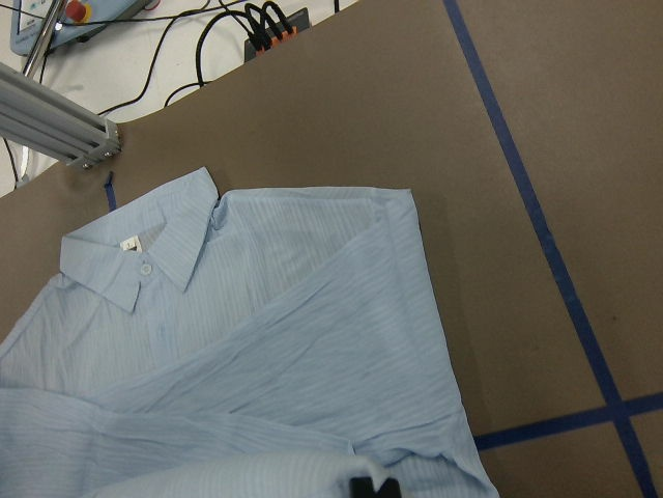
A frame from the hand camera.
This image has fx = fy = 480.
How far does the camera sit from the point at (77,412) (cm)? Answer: 49.0 centimetres
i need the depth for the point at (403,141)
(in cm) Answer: 41.6 centimetres
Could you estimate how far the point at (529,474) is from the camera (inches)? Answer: 12.9 inches
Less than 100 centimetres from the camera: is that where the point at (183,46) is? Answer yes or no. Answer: Yes
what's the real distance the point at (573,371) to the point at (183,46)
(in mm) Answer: 647 millimetres
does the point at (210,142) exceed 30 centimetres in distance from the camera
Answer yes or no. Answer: Yes
